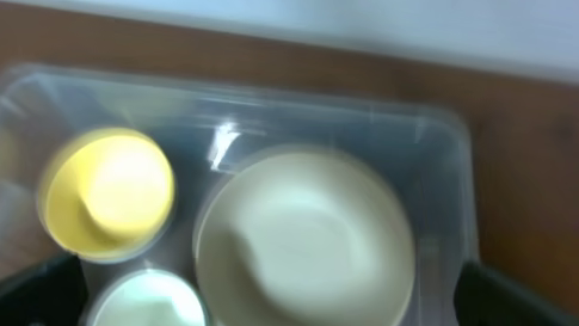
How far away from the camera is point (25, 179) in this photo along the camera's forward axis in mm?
336

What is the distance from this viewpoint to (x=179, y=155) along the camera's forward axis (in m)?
0.406

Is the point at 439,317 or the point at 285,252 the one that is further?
the point at 285,252

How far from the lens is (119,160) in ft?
1.198

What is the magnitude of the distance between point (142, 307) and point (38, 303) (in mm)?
192

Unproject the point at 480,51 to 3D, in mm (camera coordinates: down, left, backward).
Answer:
(-135, -232, -479)

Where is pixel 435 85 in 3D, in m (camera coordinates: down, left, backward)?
(-0.092, -0.171, -0.464)

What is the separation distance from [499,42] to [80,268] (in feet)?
1.654

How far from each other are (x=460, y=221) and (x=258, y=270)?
15.8cm

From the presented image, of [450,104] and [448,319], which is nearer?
[448,319]

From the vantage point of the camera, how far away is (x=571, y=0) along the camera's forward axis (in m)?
0.400

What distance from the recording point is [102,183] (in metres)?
0.371

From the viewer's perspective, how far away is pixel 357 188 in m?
0.318

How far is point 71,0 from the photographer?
48.9 cm

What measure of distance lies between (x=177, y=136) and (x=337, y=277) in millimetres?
199

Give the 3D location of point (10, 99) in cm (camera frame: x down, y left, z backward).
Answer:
(-5.3, 23.4, -30.6)

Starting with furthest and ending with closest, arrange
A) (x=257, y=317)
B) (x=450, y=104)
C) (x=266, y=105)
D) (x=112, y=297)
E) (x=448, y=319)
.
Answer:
1. (x=450, y=104)
2. (x=266, y=105)
3. (x=257, y=317)
4. (x=448, y=319)
5. (x=112, y=297)

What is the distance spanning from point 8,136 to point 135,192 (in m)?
0.117

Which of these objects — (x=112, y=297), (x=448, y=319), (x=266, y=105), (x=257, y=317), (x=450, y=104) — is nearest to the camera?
(x=112, y=297)

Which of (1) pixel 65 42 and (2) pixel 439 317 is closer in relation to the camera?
(2) pixel 439 317

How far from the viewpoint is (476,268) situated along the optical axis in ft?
0.281

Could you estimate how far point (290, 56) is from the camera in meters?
0.473

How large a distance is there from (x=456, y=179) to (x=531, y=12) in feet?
0.850
